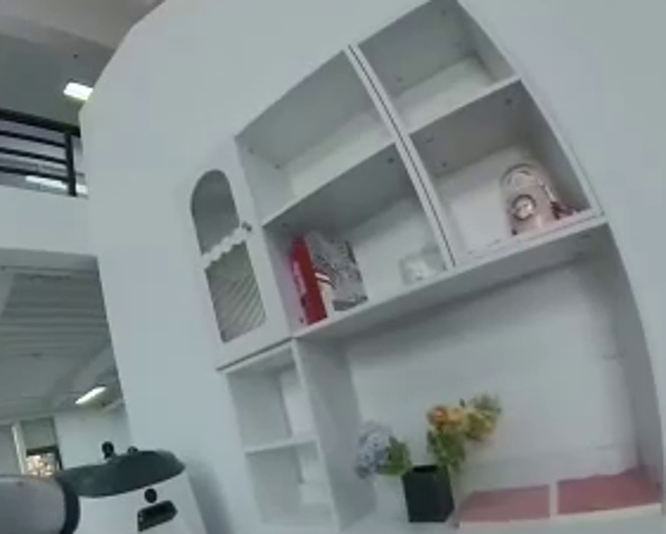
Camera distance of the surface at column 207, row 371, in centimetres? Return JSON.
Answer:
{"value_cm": 128.6}
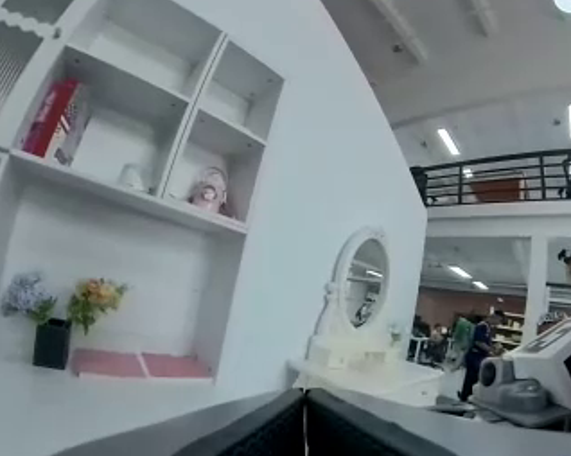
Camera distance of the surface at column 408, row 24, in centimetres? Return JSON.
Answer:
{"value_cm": 426.8}
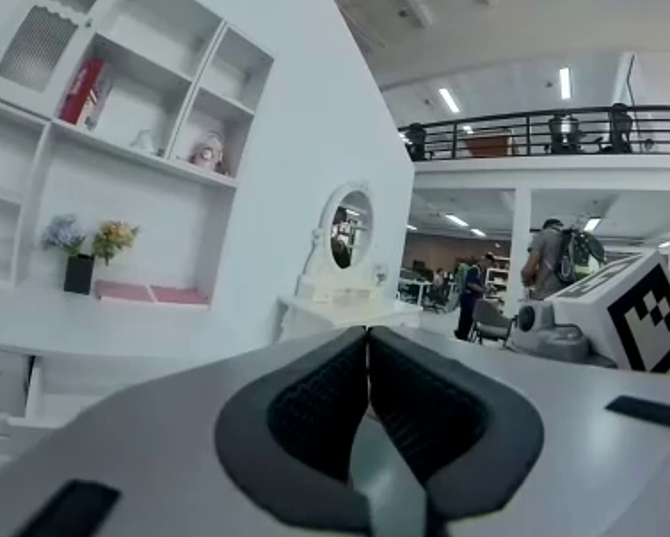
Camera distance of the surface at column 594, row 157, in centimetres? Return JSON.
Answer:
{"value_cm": 246.6}
